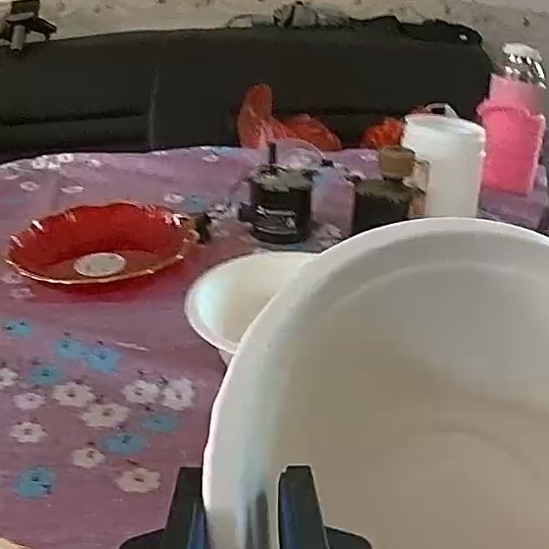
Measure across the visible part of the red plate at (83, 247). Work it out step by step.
Physical span ~ 16.4 cm
Opposite edges: (6, 253), (196, 236)
Apparent span = sqrt((196 - 6)**2 + (253 - 236)**2) = 191 px
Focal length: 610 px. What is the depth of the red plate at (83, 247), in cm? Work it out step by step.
Distance from the camera = focal length * physical span / apparent span = 610 * 16.4 / 191 = 52.4 cm
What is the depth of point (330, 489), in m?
0.154
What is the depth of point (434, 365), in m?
0.167
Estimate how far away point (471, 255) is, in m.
0.159
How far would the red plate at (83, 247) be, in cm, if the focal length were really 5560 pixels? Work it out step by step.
Distance from the camera = focal length * physical span / apparent span = 5560 * 16.4 / 191 = 477.4 cm
